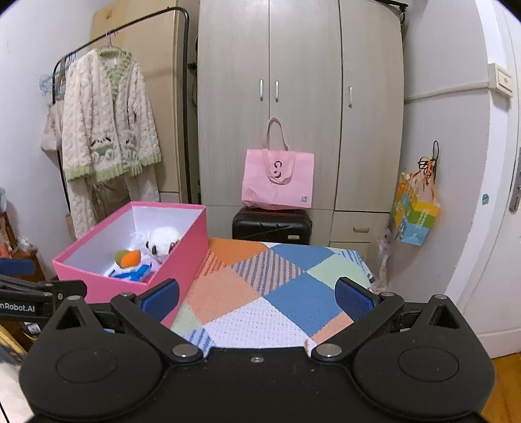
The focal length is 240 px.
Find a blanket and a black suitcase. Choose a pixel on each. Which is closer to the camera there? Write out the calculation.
Blanket: at (277, 293), depth ≈ 43.2 cm
Black suitcase: at (272, 226), depth ≈ 104.3 cm
Comparison: 43.2 < 104.3
Closer to the camera: blanket
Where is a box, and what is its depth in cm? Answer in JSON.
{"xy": [182, 260], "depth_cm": 39.5}
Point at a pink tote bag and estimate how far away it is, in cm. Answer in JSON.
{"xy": [278, 182], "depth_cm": 105.9}
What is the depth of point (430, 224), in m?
0.753
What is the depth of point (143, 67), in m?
1.053
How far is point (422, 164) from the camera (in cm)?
79.3
